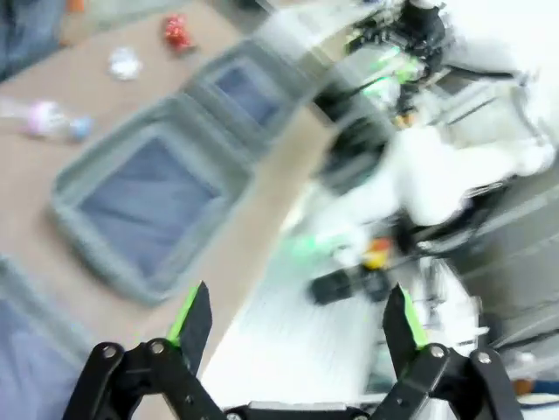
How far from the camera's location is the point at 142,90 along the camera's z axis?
2.122ft

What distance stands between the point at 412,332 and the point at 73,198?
513 mm

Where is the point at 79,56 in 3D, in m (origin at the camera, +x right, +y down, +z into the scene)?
(-0.447, -0.367, 0.565)

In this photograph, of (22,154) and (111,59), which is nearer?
(22,154)

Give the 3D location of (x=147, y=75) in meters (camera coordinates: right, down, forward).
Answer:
(-0.304, -0.338, 0.669)

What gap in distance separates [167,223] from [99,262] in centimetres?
17.0

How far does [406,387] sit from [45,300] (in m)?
0.46

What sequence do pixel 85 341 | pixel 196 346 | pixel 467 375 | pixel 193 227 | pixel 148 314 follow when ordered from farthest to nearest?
1. pixel 193 227
2. pixel 148 314
3. pixel 85 341
4. pixel 196 346
5. pixel 467 375

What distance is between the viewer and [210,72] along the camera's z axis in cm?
71.6

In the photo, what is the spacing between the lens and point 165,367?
0.299 ft

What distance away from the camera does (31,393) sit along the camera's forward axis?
0.27 m

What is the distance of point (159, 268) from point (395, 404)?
0.48 meters

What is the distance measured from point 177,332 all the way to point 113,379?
0.03m

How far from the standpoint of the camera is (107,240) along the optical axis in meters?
0.46

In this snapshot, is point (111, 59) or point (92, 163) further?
point (111, 59)

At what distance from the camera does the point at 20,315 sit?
12.27 inches

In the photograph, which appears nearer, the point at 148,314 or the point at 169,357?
the point at 169,357

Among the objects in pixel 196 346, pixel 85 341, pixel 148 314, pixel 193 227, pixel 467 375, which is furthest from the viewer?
pixel 193 227

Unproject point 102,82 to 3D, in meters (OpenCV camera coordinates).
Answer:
(-0.379, -0.296, 0.588)

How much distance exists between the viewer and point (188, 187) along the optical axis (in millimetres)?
618

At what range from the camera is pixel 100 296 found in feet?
1.37

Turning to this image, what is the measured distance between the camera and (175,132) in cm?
61.7

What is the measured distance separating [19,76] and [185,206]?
1.493ft
